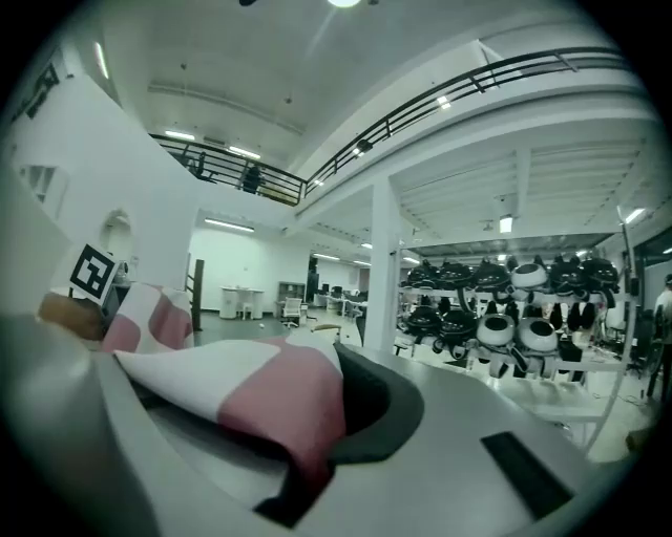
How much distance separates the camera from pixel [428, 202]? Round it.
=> 233 centimetres
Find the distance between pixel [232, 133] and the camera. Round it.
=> 418 centimetres
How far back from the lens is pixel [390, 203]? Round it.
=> 154 centimetres
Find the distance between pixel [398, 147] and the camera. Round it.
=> 140 centimetres
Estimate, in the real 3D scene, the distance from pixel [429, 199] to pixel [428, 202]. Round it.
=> 10 centimetres
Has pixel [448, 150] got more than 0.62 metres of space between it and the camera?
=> yes
